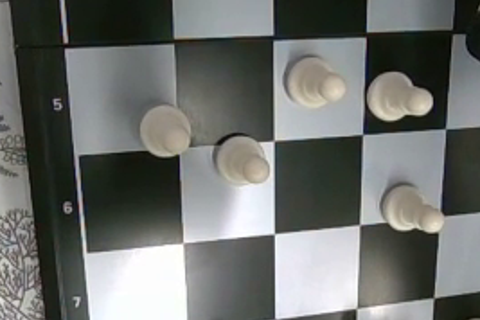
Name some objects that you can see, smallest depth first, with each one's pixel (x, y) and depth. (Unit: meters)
1. white chess piece: [166, 132]; 0.213 m
2. white chess piece: [310, 81]; 0.218 m
3. white chess piece: [241, 160]; 0.219 m
4. white chess piece: [392, 97]; 0.227 m
5. white chess piece: [403, 207]; 0.241 m

